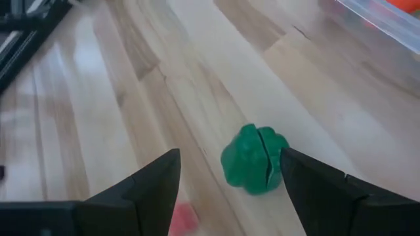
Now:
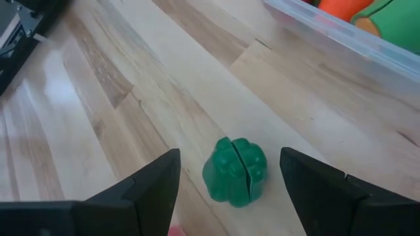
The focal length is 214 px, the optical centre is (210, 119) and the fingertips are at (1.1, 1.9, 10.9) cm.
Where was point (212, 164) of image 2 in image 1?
[234, 149]
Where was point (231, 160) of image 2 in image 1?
[254, 147]
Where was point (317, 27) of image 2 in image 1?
[370, 18]
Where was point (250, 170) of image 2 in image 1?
[272, 160]
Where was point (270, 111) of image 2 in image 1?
[299, 104]
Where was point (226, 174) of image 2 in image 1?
[246, 160]
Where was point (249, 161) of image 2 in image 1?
[272, 151]
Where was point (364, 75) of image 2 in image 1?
[410, 77]
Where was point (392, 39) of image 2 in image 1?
out of view
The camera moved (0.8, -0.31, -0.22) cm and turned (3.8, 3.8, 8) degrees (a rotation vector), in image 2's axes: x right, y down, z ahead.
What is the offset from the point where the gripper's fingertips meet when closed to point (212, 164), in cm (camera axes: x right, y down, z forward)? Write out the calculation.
In image 1: (234, 149)
Lens distortion: small
Without the rotation = (234, 149) rotated by (-3.8, -3.8, -8) degrees = (225, 161)
Disparity in x = 225 − 212 = 13 px
Pixels from centre = 225 − 210 = 15 px
Depth = (focal length × move right − pixels from centre × move ahead) / disparity = (214 × 0.8 − 15 × (-0.22)) / 13 = (171.2 − (-3.3)) / 13 = 174.5 / 13 = 13.4 cm
Right of the camera = (x − centre x) × depth / focal length = (212 − 210) × 13.4 / 214 = 0.1 cm
Down from the camera = (y − centre y) × depth / focal length = (164 − 119) × 13.4 / 214 = 2.8 cm
From the fingertips = (right, down, depth) − fingertips = (0.1, 2.8, 13.4) − (1.1, 1.9, 10.9) = (-1.0, 0.9, 2.5) cm
Between the fingers? no
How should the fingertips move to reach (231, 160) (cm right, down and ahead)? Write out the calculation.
In image 1: (254, 147)
Lens distortion: small
Without the rotation = (254, 147) rotated by (-3.8, -3.8, -8) degrees = (244, 156)
Disparity in x = 244 − 231 = 13 px
Pixels from centre = 244 − 210 = 34 px
Depth = (focal length × move right − pixels from centre × move ahead) / disparity = (214 × 0.8 − 34 × (-0.22)) / 13 = (171.2 − (-7.48)) / 13 = 178.68 / 13 = 13.7 cm
Right of the camera = (x − centre x) × depth / focal length = (231 − 210) × 13.7 / 214 = 1.3 cm
Down from the camera = (y − centre y) × depth / focal length = (160 − 119) × 13.7 / 214 = 2.6 cm
From the fingertips = (right, down, depth) − fingertips = (1.3, 2.6, 13.7) − (1.1, 1.9, 10.9) = (0.2, 0.7, 2.8) cm
Between the fingers? no
